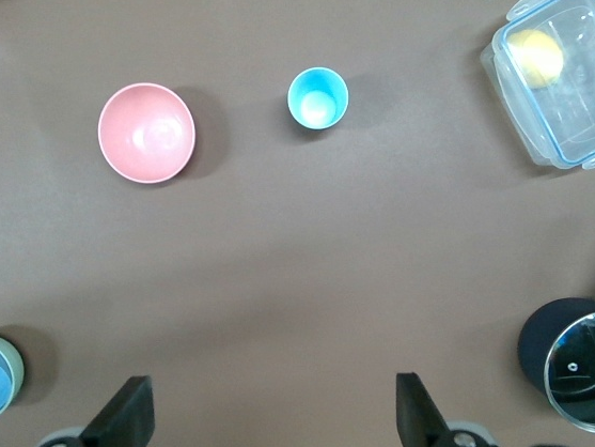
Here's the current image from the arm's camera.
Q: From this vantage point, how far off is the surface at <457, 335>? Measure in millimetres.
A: About 627 mm.
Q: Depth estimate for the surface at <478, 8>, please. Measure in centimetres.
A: I'd say 58.1 cm.
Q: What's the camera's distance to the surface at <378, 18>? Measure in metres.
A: 0.589 m or so.
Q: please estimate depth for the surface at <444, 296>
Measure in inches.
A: Roughly 24.5 in from the viewpoint.
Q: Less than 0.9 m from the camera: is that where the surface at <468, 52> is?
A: yes
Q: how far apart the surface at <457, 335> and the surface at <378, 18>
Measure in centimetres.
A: About 48.3 cm.
